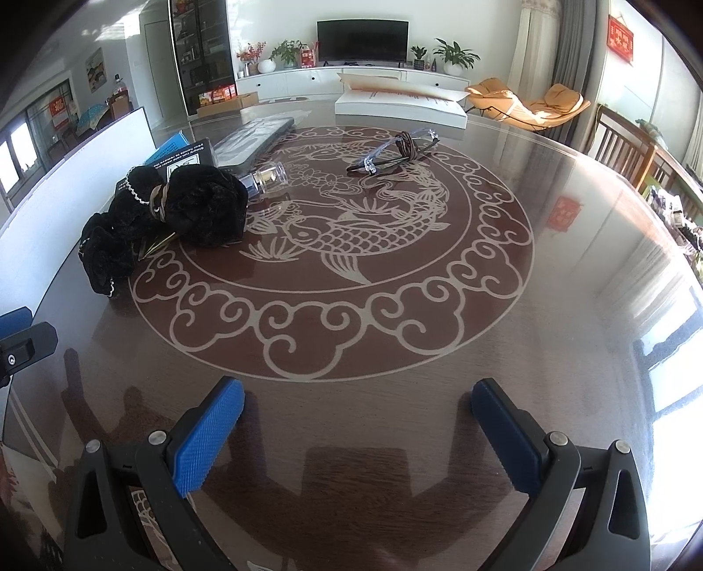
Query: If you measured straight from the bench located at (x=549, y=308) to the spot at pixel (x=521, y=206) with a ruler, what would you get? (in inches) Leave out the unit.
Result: 4.5
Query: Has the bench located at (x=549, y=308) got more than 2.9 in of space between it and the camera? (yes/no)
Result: yes
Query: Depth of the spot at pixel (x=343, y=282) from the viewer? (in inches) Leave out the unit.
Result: 5.8
